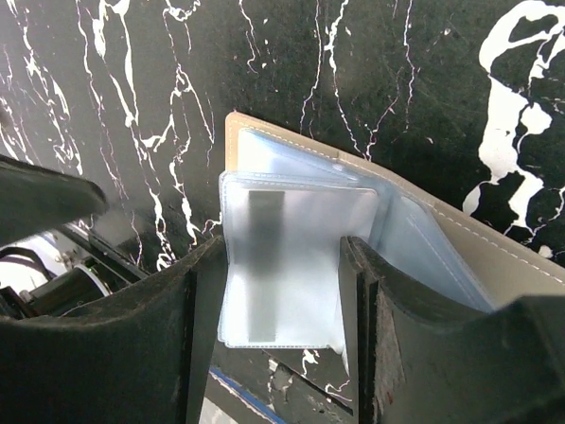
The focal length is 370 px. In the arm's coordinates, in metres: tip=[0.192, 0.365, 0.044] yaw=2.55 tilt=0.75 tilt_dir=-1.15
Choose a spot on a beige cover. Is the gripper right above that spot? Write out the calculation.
Beige cover: at (512, 272)
Where the gripper would land: (283, 242)
Error right in the image ≈ 0.078 m
Error up in the image ≈ 0.010 m, after correcting for the viewing angle (in raw pixels, the point is below the landing spot)
Image right, in the arm's axes = (cos(yaw), sin(yaw)) = (cos(2.55), sin(2.55)) = (-0.830, 0.558)
Image up, in the arm's axes = (-sin(yaw), cos(yaw)) = (-0.558, -0.830)
Move = error right × image right + error up × image up = 0.078 × (-0.830, 0.558) + 0.010 × (-0.558, -0.830) = (-0.070, 0.035) m
Target = tip + move = (0.192, 0.365) + (-0.070, 0.035) = (0.122, 0.400) m
Length of the move = √((-0.070)² + 0.035²) = 0.078 m
Lined up (within 0.02 m)? 0.078 ≥ 0.02, so no
